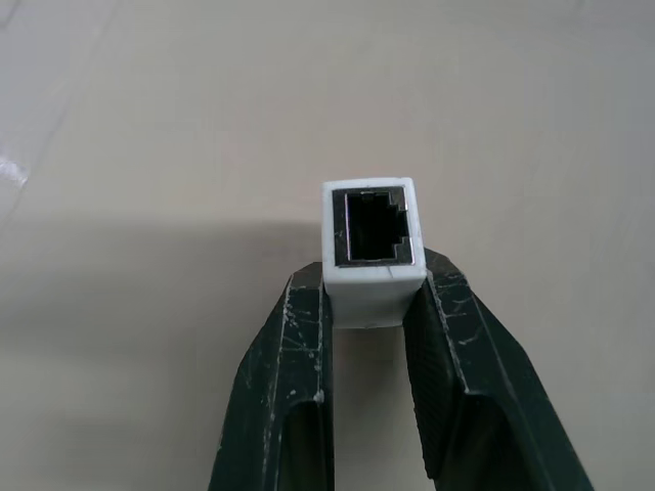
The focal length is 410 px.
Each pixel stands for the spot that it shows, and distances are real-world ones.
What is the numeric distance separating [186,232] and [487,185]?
0.085 m

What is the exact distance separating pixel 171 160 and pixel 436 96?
8.5 centimetres

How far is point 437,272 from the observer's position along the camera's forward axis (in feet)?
0.251

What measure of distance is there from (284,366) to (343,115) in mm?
88

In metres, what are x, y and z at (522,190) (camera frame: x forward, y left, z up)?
(0.112, -0.054, 0.016)

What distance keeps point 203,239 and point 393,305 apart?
5.8cm

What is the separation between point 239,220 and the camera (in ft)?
0.372

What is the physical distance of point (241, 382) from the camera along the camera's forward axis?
0.200 ft

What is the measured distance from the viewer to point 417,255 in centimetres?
7.4

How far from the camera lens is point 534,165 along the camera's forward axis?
11.5cm

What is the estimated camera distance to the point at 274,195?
11.6 centimetres

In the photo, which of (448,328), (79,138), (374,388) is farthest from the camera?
(79,138)

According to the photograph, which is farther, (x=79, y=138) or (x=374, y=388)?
(x=79, y=138)

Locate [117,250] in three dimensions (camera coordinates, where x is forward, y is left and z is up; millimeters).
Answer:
(113, 59, -1)

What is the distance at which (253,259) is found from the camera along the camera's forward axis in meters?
0.108

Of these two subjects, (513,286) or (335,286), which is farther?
(513,286)

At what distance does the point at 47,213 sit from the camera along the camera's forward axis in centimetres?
12.1
